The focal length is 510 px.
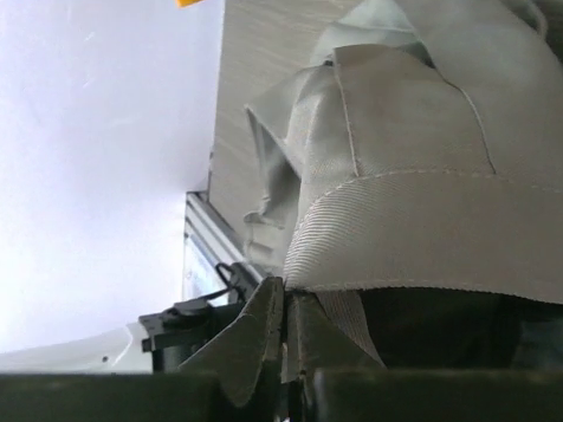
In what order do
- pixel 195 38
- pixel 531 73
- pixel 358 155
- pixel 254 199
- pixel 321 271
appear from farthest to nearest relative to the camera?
pixel 195 38 → pixel 254 199 → pixel 531 73 → pixel 358 155 → pixel 321 271

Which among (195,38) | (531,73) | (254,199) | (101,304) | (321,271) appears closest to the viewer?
(321,271)

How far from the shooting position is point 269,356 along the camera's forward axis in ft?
0.284

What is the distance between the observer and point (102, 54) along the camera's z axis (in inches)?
27.28

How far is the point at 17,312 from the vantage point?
784mm

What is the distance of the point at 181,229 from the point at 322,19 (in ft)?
1.619

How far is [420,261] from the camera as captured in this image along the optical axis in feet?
0.456

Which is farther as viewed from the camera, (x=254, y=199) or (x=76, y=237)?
(x=76, y=237)

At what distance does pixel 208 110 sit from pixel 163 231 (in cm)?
21.1

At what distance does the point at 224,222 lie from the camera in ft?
2.381

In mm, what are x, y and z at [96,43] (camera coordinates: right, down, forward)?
(-243, -221, 684)

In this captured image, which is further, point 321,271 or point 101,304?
point 101,304

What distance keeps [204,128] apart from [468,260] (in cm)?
69.6

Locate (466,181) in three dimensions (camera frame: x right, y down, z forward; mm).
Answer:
(57, -9, 156)

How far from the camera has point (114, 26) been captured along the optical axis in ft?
2.251

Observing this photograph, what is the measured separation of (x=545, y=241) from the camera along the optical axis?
14.9 centimetres

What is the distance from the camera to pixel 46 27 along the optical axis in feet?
2.132

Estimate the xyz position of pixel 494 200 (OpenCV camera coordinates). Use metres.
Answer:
(0.065, -0.003, 0.153)

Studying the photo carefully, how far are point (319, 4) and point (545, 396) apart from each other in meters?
0.468

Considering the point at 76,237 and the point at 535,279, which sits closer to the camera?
the point at 535,279

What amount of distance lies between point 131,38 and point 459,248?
25.96 inches

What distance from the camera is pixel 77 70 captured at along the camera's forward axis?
27.00 inches

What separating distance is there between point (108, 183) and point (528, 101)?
68.1cm
